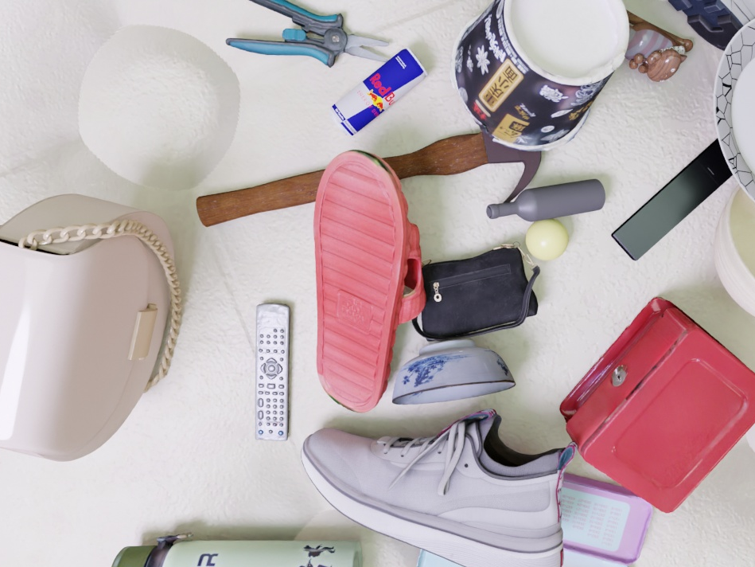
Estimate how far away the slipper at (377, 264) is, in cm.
66.3
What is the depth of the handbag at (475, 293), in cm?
68.2
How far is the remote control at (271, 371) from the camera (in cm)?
70.8
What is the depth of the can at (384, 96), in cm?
66.8
